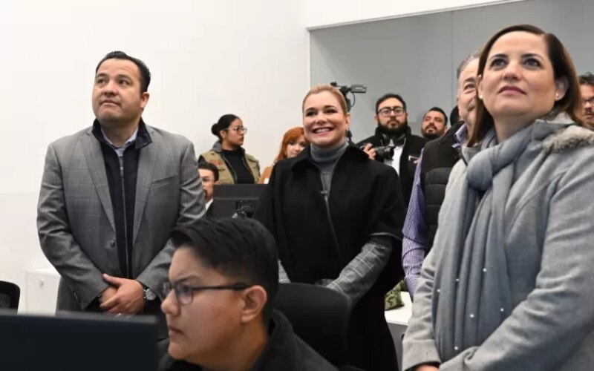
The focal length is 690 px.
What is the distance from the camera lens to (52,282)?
4488mm

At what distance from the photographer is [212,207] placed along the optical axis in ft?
10.7

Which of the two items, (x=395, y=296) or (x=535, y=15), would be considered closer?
(x=395, y=296)

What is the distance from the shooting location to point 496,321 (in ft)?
4.86

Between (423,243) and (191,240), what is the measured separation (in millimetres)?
1115

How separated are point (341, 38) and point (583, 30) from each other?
2.61m

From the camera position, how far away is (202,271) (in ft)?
4.30

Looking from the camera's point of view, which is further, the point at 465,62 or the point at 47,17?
the point at 47,17

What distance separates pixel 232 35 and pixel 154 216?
4646 mm

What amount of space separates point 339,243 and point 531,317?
1.15 m

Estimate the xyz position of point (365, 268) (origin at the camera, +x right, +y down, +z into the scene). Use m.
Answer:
(0.24, 0.29, 2.43)

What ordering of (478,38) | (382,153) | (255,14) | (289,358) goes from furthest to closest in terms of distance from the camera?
1. (478,38)
2. (255,14)
3. (382,153)
4. (289,358)

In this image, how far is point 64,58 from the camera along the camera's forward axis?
5121 mm

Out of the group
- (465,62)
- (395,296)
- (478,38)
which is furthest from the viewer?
(478,38)

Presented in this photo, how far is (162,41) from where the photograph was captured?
6.00 metres

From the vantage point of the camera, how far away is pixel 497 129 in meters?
1.63

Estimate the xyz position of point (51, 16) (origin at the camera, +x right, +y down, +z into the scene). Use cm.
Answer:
(-179, -123, 502)

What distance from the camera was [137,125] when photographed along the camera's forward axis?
8.04ft

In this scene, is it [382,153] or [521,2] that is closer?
[382,153]

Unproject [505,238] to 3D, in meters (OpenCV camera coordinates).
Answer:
(0.45, 0.11, 1.48)

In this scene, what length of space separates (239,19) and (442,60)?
2.95 m

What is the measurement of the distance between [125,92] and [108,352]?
1.81 meters

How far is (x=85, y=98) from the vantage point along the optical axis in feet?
17.3
